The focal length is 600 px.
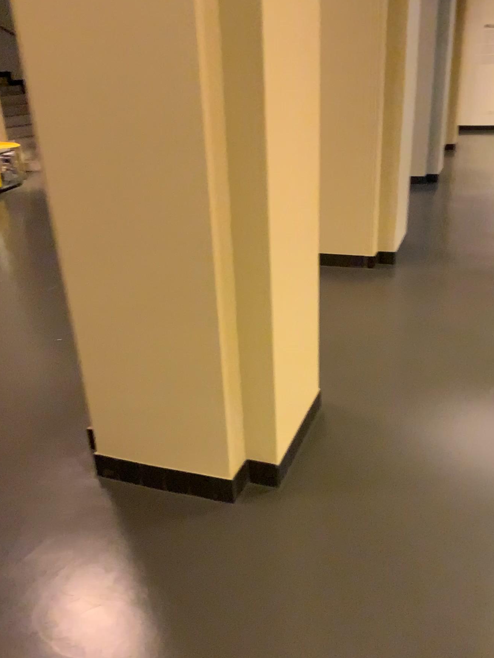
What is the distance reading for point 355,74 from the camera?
3.89 m

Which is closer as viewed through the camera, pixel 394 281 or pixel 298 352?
pixel 298 352

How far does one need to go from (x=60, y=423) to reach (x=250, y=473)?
0.96 meters

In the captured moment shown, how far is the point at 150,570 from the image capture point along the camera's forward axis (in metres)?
1.80

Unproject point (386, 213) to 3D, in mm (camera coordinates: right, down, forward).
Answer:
(987, -822, 4256)

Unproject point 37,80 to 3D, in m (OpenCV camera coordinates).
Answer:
(-0.62, -0.74, 1.79)

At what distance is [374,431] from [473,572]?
0.77 metres

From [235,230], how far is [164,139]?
0.32m

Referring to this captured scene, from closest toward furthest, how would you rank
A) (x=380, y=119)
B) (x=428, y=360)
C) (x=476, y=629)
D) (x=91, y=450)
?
1. (x=476, y=629)
2. (x=91, y=450)
3. (x=428, y=360)
4. (x=380, y=119)

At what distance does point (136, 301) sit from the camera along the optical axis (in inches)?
75.0

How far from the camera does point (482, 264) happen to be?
433 cm

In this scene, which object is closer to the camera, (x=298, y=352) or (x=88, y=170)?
(x=88, y=170)

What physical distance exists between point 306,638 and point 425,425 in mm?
1123

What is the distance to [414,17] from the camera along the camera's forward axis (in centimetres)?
381

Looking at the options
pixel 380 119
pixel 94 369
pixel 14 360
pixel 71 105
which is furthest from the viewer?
pixel 380 119

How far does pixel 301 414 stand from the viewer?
226 cm

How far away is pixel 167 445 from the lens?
6.86ft

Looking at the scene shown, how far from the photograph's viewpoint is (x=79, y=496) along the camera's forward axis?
7.03 ft

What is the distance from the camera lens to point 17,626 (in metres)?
1.64

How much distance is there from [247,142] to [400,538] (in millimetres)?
1283

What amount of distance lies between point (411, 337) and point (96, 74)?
2.17 meters

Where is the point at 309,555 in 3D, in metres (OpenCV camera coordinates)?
(0.19, 0.69, 1.82)
